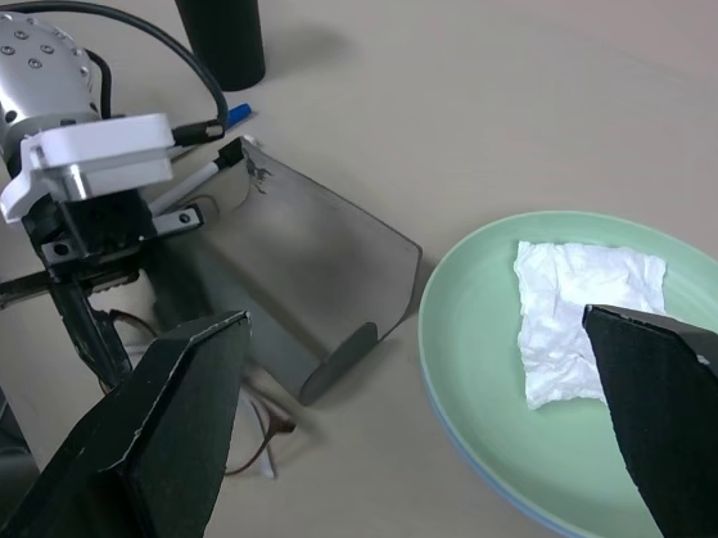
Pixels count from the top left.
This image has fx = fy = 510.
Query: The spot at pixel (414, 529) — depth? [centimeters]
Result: approx. 22.0 cm
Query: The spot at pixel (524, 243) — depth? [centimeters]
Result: approx. 30.8 cm
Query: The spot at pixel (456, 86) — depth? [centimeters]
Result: approx. 44.1 cm
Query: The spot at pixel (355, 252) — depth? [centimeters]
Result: approx. 31.8 cm
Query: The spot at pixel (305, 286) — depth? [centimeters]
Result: approx. 30.3 cm
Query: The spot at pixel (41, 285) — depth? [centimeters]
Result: approx. 22.9 cm
